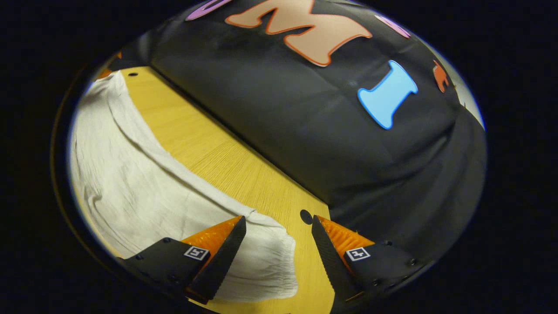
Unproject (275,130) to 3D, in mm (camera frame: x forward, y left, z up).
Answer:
(392, 12, 98)

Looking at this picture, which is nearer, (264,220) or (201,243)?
(201,243)

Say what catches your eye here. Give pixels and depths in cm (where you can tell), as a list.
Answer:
- bare desk [226,162]: 32.4 cm
- trousers [130,174]

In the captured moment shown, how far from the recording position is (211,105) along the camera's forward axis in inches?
14.87

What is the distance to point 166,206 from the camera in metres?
0.136

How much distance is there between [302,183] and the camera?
505 millimetres

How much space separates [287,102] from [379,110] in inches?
11.39

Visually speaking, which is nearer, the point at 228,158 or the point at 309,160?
the point at 228,158

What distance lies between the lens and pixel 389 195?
20.56 inches

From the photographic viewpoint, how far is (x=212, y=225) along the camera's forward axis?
0.565 feet

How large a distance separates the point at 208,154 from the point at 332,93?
36.2 cm

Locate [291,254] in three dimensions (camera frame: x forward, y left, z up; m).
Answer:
(0.221, -0.024, -0.214)

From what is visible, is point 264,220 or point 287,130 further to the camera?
point 287,130

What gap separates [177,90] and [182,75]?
0.248ft

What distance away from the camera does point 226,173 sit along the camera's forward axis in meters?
0.294

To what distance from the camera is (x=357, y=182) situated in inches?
18.35

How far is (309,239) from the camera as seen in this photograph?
307mm

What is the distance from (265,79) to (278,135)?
0.620ft
